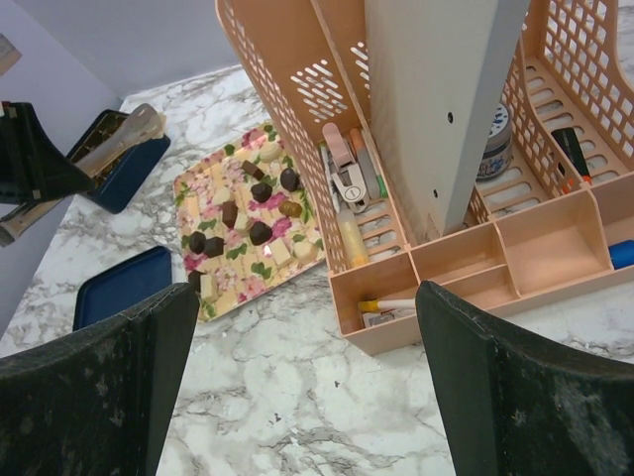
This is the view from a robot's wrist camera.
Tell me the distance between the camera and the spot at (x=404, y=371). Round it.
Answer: Approximately 0.40 metres.
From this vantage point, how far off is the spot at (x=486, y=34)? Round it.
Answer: Looks like 0.21 metres.
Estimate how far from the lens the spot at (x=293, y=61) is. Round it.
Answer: Approximately 0.46 metres.
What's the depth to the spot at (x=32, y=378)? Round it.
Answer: Maybe 0.07 metres.
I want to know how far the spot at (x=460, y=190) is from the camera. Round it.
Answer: 0.32 metres or so.
